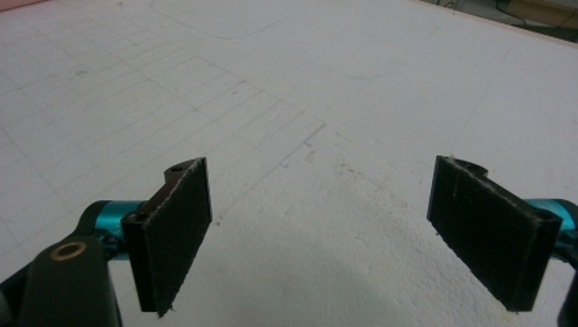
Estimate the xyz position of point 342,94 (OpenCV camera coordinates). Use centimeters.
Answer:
(4.1, -5.2, 22.5)

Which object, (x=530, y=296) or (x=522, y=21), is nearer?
(x=530, y=296)

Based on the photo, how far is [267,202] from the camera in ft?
0.517

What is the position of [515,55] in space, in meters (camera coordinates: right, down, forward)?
(0.215, -0.102, 0.278)

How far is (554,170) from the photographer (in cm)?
18.0

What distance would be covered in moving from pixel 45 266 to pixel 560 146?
0.268 meters

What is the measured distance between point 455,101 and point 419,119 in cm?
4.2

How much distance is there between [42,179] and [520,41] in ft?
1.367

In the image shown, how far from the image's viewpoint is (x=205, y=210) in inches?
3.78

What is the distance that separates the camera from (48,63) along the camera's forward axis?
0.792 feet

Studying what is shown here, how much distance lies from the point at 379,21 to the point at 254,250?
11.36 inches

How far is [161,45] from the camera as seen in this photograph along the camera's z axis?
26.7 cm

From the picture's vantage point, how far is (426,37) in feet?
0.971

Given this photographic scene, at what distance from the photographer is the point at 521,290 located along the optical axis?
6.7 centimetres

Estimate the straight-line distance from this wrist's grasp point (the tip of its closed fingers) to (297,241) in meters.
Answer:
0.044

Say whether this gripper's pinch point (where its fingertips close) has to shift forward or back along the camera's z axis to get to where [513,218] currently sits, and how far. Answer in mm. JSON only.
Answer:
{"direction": "back", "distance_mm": 46}

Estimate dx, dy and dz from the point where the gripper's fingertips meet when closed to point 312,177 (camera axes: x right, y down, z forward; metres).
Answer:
(0.005, 0.002, 0.057)

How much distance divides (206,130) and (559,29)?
2.398 meters

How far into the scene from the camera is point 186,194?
82mm

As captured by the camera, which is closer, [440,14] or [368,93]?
[368,93]

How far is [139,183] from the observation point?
0.535 ft

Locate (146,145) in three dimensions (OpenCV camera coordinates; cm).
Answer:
(-8.8, -1.1, 18.3)

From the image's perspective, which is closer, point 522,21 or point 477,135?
point 477,135

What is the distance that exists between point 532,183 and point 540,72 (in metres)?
0.147

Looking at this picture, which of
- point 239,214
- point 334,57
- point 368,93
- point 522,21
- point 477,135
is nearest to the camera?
point 239,214

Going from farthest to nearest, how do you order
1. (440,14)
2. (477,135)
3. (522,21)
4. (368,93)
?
(522,21), (440,14), (368,93), (477,135)

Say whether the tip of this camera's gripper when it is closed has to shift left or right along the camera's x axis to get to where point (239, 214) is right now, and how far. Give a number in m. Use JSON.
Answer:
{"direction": "left", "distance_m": 0.034}
